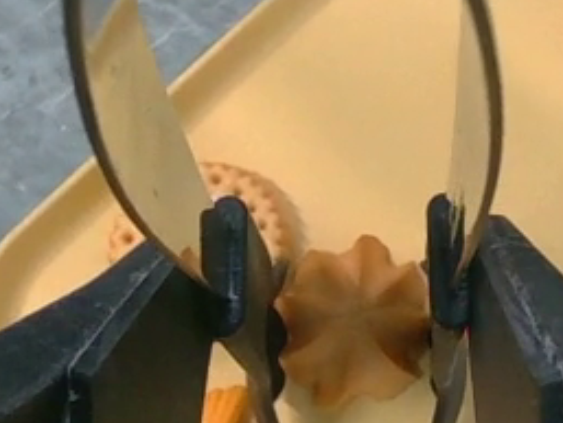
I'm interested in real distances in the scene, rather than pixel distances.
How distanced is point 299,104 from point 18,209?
0.086 m

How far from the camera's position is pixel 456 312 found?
0.140 meters

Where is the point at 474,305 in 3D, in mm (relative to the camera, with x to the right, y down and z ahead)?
(27, 13, 132)

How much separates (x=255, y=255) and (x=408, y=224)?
0.383 ft

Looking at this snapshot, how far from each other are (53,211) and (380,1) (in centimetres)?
11.2

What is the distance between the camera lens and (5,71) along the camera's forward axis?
29.6 centimetres

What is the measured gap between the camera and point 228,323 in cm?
14.5

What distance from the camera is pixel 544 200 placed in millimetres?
262

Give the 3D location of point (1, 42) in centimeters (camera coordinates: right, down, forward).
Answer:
(-8.5, -5.2, 29.9)

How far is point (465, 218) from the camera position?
0.454ft

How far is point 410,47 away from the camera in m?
0.278

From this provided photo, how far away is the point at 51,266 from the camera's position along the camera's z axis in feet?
0.901

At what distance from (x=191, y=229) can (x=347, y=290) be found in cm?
11.3

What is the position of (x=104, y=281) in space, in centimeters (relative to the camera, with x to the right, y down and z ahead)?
(-2.1, 0.8, 11.8)

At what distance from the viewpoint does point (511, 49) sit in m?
0.274

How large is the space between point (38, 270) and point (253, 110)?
74 mm

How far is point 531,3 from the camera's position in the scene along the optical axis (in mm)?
277
